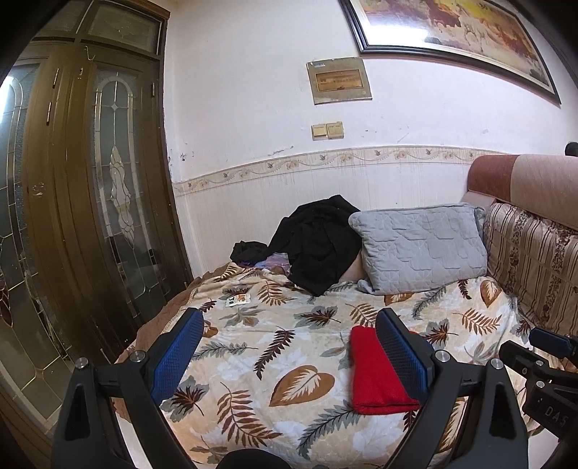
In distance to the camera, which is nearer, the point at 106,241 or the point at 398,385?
the point at 398,385

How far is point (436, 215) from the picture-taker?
30.60 inches

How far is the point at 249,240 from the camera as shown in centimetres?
138.1

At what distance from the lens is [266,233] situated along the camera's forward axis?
1.333 m

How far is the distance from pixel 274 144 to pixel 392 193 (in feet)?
2.314

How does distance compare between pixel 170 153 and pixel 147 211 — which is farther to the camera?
pixel 170 153

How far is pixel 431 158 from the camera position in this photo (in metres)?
0.951

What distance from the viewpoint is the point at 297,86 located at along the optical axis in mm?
1007

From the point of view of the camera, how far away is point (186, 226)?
1.431 metres

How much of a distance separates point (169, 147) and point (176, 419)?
150.4 centimetres

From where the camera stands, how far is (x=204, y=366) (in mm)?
517

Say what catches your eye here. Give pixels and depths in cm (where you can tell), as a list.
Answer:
- brown glass-paned door (83,201)
- small card (238,299): 86.1 cm

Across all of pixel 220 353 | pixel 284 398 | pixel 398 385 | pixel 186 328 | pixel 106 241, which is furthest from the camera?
pixel 106 241

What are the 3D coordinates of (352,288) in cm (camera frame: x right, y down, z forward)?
(25.7, 16.1, 85.1)

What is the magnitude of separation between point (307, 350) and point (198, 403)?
1.061 ft

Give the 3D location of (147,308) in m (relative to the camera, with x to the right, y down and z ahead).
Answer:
(-0.826, 0.355, 1.084)

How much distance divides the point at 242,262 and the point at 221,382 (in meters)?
0.787

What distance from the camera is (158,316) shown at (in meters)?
0.750
